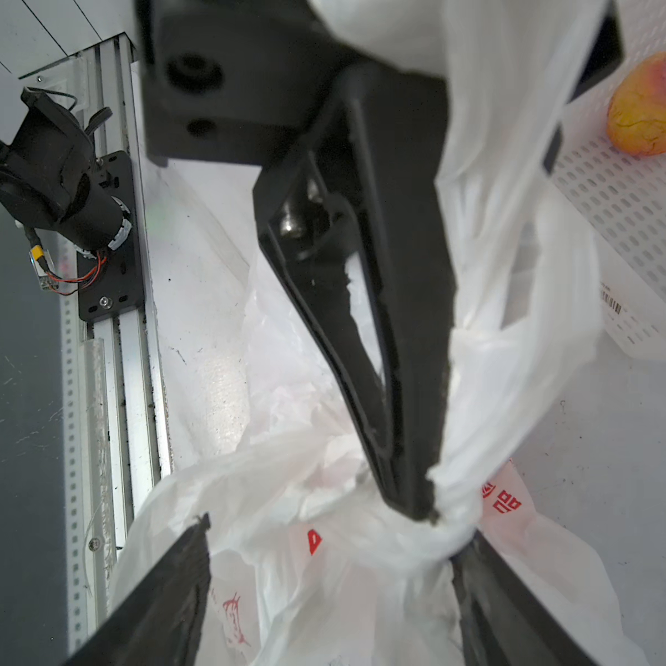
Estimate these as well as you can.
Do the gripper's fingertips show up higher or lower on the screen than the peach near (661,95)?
lower
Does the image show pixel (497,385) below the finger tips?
no
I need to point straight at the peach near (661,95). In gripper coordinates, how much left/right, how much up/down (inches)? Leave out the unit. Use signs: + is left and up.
[-10.9, 4.5]
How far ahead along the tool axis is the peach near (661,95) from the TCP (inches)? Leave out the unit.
11.9
